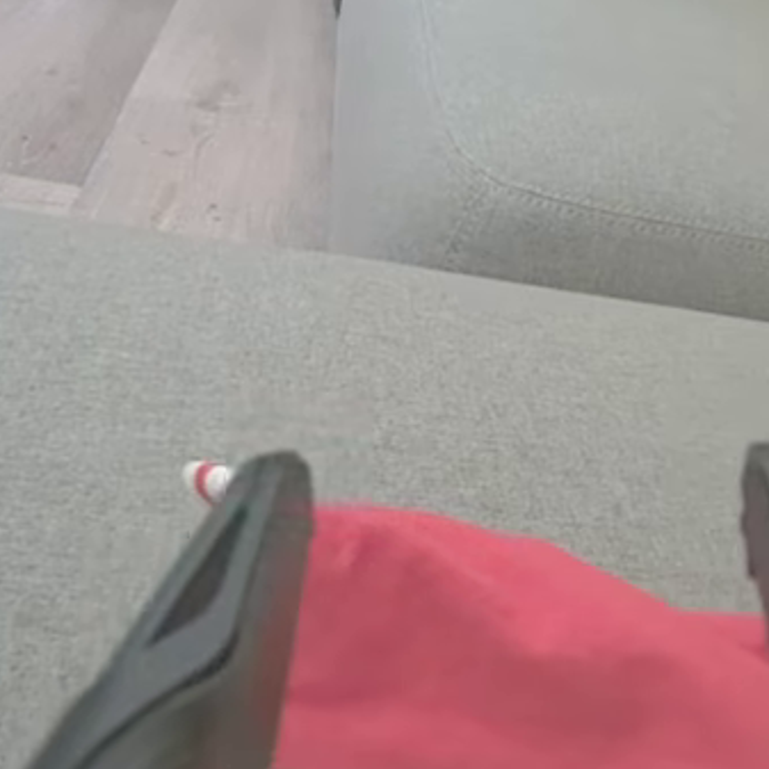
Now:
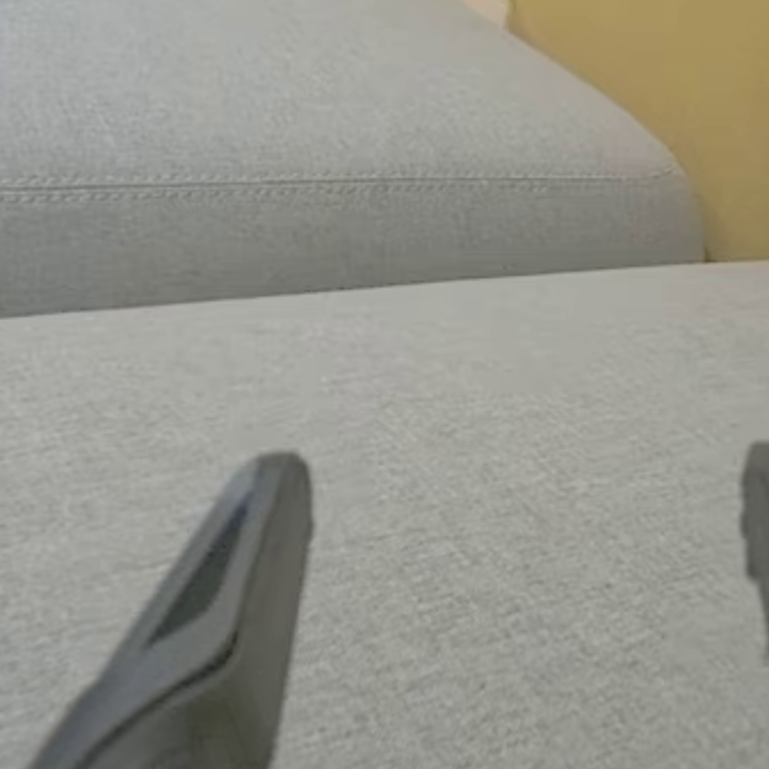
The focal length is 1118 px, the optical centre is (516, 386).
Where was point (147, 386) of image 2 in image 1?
out of view
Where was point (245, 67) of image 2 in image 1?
out of view
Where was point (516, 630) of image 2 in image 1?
out of view
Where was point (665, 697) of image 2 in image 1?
out of view
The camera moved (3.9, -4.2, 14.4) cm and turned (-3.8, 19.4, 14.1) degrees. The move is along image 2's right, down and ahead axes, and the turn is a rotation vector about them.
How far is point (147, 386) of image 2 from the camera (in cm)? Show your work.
In image 1: out of view, so can't triangulate
Depth ≈ 29.3 cm
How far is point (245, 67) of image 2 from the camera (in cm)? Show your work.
In image 1: out of view, so can't triangulate
Depth ≈ 60.5 cm
